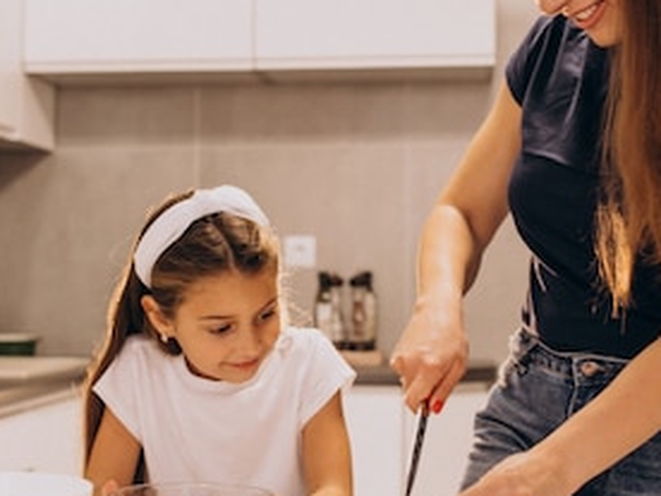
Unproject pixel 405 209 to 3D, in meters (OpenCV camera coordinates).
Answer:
(0.23, -0.12, 3.82)

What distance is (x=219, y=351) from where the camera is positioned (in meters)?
1.80

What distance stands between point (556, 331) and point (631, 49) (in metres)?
0.40

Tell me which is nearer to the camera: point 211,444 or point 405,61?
point 211,444

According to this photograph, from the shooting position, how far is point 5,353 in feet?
11.7

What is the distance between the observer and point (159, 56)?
3579mm

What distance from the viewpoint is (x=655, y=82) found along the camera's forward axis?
138cm

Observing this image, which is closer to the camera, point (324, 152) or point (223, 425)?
point (223, 425)

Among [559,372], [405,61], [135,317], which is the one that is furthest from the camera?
[405,61]

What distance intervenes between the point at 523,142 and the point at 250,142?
89.2 inches

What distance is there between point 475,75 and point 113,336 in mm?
2043

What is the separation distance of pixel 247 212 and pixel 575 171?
0.50m

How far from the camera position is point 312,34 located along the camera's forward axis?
3515 mm

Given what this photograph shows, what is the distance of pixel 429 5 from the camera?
348 cm

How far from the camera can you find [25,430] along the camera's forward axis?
9.28 ft

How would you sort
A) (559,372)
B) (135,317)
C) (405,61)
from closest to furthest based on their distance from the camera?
(559,372), (135,317), (405,61)

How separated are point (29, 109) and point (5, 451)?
1.32 metres

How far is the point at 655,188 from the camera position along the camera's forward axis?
136cm

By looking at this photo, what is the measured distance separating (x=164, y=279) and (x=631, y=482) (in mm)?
707

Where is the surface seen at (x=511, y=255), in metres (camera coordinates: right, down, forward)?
(0.54, 0.02, 3.76)

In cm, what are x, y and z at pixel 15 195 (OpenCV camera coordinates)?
(-101, -17, 395)

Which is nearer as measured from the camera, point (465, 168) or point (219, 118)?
point (465, 168)

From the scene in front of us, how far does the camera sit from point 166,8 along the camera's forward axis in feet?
11.7
